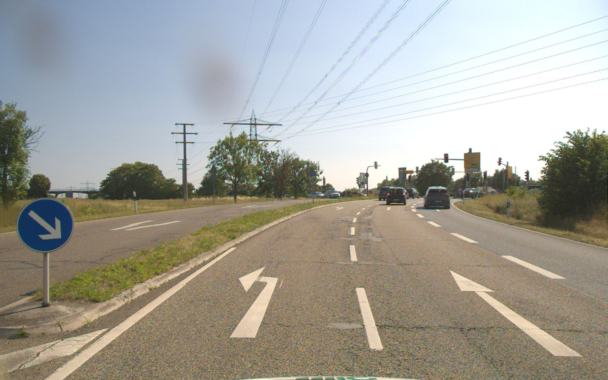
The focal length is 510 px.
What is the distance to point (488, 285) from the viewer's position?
27.0 ft

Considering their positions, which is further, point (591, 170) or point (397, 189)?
point (397, 189)

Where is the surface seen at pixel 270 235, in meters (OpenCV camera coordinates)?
(-1.23, 1.48, 16.27)

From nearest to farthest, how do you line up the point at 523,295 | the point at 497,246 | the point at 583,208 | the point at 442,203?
the point at 523,295 < the point at 497,246 < the point at 583,208 < the point at 442,203

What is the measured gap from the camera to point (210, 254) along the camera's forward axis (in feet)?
36.8

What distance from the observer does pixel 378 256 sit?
11448 millimetres

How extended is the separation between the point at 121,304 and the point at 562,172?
22.3 m

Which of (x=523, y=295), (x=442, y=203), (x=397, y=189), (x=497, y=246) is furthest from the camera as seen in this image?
(x=397, y=189)

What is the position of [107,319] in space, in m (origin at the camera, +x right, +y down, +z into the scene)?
(-2.32, 1.45, 5.88)

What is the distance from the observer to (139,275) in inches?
316

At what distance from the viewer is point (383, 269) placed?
32.1 ft

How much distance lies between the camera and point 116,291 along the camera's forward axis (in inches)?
268

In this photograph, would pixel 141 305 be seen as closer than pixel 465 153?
Yes

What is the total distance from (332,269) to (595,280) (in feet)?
14.9

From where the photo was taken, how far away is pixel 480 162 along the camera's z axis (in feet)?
249

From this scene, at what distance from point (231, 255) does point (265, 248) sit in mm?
1572

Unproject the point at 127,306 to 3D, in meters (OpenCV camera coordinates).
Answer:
(-2.31, 1.45, 6.52)

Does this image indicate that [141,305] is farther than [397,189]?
No

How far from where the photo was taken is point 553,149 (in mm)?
24740

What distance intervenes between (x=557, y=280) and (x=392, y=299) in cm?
348

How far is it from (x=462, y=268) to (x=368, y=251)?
2.96m

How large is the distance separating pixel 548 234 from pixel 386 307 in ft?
43.5

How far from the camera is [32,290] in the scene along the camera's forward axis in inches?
299
